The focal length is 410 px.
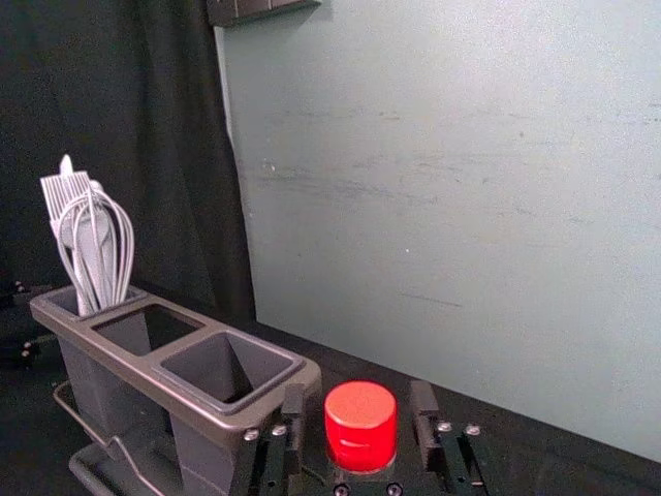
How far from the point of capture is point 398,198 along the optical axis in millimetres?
736

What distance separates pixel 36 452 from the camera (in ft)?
1.214

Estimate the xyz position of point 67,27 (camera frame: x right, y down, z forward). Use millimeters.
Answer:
(-466, -394, 716)

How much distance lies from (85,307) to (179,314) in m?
0.090

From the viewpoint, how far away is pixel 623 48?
497 millimetres

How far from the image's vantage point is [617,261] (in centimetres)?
56.5

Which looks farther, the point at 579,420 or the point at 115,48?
the point at 115,48

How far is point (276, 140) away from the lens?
86.1cm

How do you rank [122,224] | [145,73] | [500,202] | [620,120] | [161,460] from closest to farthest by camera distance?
1. [122,224]
2. [161,460]
3. [620,120]
4. [500,202]
5. [145,73]

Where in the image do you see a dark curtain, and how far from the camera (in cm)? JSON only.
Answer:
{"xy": [113, 113], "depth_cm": 79.6}

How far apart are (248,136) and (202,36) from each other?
21.8 centimetres

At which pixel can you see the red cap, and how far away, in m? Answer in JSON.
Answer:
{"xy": [359, 424], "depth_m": 0.154}

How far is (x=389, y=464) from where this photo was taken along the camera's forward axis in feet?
0.548

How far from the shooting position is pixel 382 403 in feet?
0.536

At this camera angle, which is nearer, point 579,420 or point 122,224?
point 122,224

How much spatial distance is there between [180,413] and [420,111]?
23.89 inches

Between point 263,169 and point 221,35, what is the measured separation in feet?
0.960

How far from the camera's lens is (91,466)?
1.109ft

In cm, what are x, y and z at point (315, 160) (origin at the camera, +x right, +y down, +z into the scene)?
(-2.9, -17.7, 81.6)
